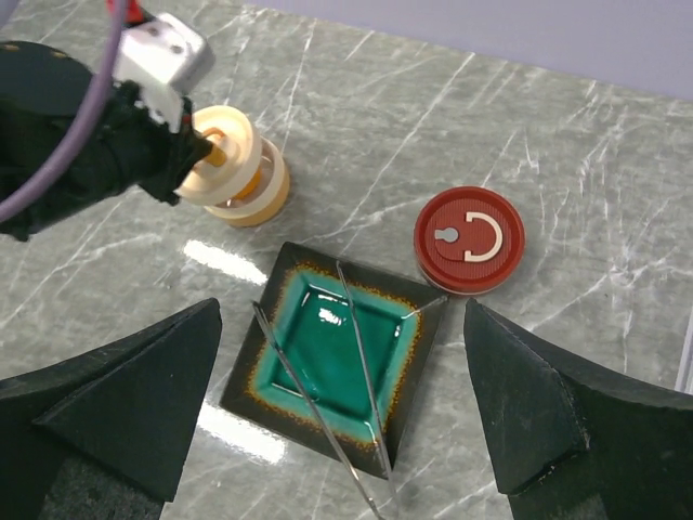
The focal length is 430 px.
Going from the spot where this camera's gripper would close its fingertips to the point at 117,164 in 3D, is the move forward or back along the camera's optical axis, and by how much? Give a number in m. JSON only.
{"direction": "forward", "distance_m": 0.161}

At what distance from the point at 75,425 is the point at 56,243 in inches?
25.14

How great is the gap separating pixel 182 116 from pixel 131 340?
26.7cm

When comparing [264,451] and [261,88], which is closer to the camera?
[264,451]

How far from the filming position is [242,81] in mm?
626

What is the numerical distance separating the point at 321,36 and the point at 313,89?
0.305 ft

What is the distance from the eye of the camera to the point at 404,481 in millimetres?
454

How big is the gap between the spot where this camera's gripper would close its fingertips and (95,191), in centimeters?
24.3

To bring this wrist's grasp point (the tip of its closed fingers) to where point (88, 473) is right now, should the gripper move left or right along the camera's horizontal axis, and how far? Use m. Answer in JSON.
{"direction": "left", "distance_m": 0.044}

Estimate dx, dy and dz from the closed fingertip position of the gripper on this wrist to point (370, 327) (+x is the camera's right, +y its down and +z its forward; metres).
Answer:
(0.024, 0.062, 0.342)

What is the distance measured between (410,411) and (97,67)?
2.285 feet

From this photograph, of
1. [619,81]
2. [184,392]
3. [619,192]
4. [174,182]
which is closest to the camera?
[184,392]

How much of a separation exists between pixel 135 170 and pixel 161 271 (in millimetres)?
260

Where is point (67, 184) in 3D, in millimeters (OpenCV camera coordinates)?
(-193, -49, 284)

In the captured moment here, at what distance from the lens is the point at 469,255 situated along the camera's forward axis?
0.45 meters

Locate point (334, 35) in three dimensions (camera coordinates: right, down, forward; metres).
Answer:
(-0.030, -0.329, 0.627)

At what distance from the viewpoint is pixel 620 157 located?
52.0 cm

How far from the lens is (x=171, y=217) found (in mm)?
579

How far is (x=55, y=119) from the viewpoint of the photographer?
22.9cm

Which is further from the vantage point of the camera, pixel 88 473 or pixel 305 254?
pixel 305 254

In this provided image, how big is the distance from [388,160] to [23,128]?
403mm

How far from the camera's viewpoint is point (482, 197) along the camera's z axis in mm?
465

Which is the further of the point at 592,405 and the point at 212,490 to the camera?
the point at 212,490

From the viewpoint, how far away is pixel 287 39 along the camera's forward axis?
63.6cm

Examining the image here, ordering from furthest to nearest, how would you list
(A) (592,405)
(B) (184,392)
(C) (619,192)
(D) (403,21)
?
(D) (403,21)
(C) (619,192)
(B) (184,392)
(A) (592,405)

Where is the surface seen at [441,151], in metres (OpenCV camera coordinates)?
(0.113, -0.139, 0.554)

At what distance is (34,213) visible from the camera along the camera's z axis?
275mm
